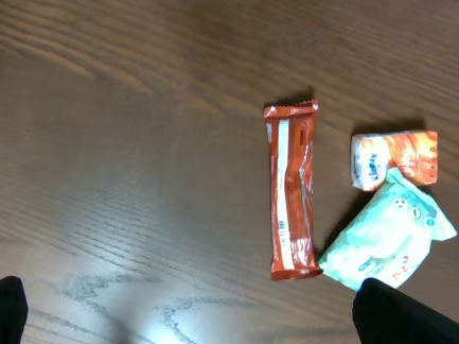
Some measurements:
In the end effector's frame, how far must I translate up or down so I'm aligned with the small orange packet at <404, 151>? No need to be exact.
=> 0.05 m down
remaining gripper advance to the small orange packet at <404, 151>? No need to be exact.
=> 0.23 m
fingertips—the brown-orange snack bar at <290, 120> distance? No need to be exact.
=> 0.28 m
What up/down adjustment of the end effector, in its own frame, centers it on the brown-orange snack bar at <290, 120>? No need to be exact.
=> 0.03 m down
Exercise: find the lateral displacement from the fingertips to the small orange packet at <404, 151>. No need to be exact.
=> 0.21 m right
